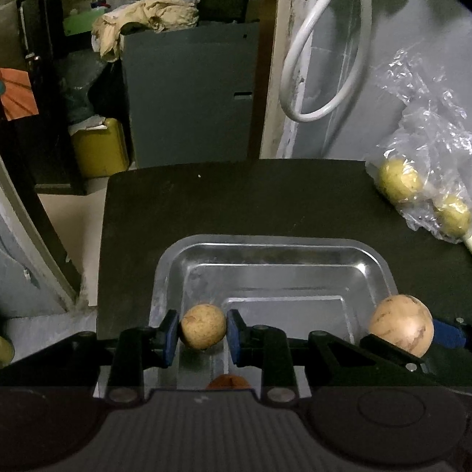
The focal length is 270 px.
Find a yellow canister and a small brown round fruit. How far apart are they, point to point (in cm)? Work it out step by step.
Yellow canister: at (100, 147), depth ~ 131.8 cm
Small brown round fruit: at (203, 326), depth ~ 13.5 cm
Gap across the image ~ 82.4 cm
Depth gap = 131.8 - 13.5 = 118.3 cm
Distance = sqrt(gap across the image**2 + depth gap**2) = sqrt(82.4**2 + 118.3**2) = 144.2 cm
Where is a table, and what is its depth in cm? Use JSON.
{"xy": [236, 203], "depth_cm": 27.2}
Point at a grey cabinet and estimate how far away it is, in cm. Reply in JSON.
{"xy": [189, 94], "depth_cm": 81.1}
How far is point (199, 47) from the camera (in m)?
0.68
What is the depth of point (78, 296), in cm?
101.6
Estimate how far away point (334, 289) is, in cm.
20.8
